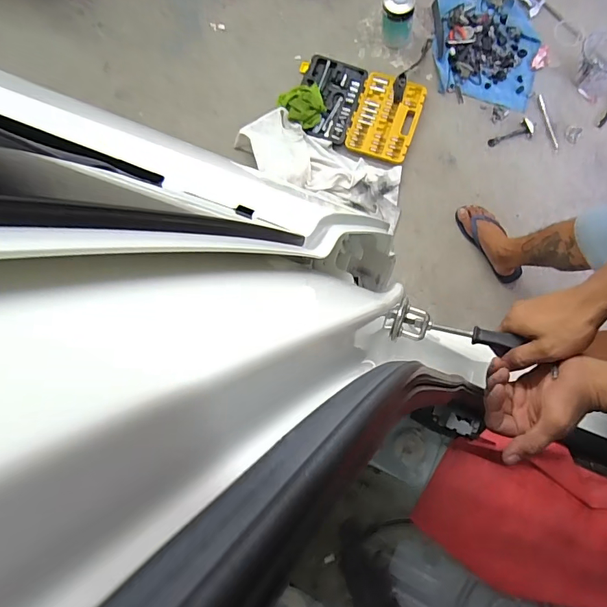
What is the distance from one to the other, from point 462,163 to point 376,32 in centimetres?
56.8

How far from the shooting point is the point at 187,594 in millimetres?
66

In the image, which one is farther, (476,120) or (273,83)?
(273,83)

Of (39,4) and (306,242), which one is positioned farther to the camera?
(39,4)

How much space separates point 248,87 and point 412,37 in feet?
1.927

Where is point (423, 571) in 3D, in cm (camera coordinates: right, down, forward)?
(24.8, 53.3, 86.3)

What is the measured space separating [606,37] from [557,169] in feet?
1.566

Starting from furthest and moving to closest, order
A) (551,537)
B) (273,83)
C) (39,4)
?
1. (39,4)
2. (273,83)
3. (551,537)

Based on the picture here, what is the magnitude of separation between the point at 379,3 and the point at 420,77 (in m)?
0.339

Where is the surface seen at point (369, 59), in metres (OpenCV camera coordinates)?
(0.233, -0.834, 1.411)

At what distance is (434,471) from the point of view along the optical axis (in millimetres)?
875

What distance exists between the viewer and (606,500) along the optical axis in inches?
31.78

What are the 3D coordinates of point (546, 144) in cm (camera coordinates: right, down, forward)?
(78.4, -51.0, 125.4)

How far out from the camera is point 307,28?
56.93 inches

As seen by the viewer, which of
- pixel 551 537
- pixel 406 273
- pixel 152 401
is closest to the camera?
pixel 152 401

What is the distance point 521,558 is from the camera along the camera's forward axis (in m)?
0.790

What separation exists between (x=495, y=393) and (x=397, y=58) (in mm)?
1363

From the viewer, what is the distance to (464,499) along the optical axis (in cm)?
84.1

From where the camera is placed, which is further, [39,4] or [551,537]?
[39,4]

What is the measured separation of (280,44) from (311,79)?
0.203 meters

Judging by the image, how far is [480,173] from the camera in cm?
128.3

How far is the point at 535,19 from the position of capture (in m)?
1.310

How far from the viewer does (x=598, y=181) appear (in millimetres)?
1215
